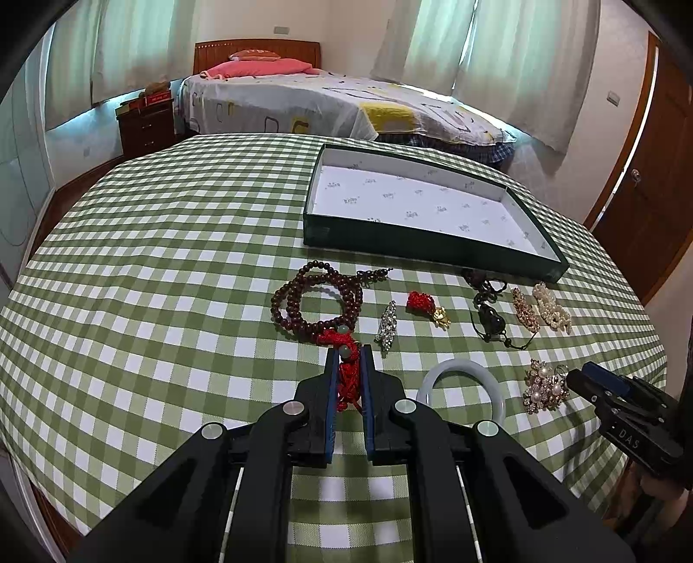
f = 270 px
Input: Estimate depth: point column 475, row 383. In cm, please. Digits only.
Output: 17.3
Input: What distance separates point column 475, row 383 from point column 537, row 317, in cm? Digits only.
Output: 13.0
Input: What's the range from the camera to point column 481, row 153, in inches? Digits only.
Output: 45.0
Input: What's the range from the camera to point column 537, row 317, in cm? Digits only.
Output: 23.3
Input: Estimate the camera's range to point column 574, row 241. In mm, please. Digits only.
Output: 410
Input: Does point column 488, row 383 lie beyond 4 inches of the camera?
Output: Yes.
